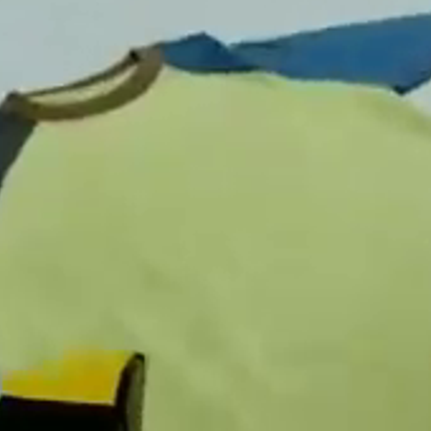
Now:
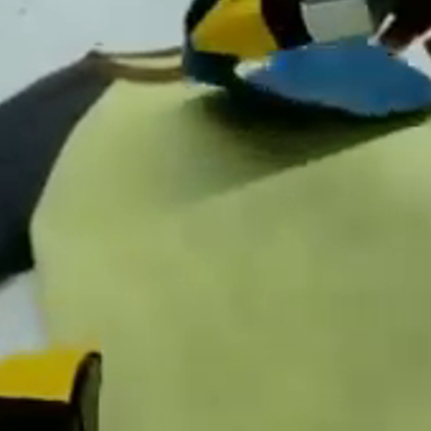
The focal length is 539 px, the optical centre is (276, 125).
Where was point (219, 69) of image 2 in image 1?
moved
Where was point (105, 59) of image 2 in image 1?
[24, 101]
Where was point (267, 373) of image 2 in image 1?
[239, 417]
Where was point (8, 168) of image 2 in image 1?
out of view
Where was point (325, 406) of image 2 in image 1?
out of view
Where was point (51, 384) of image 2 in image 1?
on the gripper
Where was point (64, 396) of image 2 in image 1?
on the gripper
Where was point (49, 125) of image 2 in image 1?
out of view
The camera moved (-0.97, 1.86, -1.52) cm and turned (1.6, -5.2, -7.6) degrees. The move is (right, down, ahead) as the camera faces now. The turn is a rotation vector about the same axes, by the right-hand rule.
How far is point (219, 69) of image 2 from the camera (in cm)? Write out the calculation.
In image 1: it moved, so can't triangulate
Estimated depth ~ 29.5 cm
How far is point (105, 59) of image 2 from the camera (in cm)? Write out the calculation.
In image 1: (24, 101)
Lens distortion: too large to triangulate
Estimated depth ~ 41.5 cm
